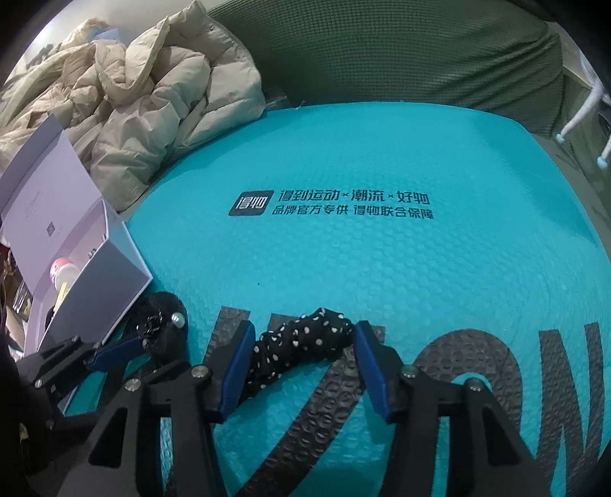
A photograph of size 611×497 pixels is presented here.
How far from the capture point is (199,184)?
0.924ft

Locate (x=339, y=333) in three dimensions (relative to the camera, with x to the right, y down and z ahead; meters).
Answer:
(0.018, 0.034, 0.114)

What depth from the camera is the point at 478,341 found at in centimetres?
10.4

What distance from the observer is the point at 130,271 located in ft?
0.527

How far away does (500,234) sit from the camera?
5.44 inches

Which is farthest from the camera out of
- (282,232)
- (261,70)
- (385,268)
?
(261,70)

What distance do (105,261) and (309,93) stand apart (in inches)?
18.16

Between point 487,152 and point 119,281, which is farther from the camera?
point 487,152

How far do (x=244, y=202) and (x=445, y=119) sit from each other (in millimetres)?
313

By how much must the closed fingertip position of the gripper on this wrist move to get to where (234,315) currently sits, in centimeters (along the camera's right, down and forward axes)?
(-4.8, -0.2, 2.3)

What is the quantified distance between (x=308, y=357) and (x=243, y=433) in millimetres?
60

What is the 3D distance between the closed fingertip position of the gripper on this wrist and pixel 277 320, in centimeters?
2.2

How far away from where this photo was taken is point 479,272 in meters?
0.128

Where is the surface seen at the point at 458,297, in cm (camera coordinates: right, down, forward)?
(9.7, 2.0, 12.3)

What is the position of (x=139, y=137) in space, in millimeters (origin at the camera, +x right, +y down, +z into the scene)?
(-289, -224, 292)

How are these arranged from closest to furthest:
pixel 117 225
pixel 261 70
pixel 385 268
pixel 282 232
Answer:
pixel 385 268 < pixel 282 232 < pixel 117 225 < pixel 261 70

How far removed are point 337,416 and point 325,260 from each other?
0.101m

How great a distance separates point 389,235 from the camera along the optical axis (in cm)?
16.3

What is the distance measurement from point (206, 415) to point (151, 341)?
0.332 ft

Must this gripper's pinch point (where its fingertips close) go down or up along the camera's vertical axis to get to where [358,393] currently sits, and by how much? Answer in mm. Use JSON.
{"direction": "down", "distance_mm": 31}

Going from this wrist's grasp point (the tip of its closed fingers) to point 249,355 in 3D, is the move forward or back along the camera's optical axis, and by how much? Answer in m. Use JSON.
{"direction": "back", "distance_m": 0.023}

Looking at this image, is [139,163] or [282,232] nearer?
[282,232]

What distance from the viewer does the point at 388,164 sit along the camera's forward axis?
0.708ft

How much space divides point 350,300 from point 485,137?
302mm

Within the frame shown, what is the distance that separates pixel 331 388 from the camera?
0.369 ft

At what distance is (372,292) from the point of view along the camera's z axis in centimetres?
14.0

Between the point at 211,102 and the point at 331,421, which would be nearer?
the point at 331,421
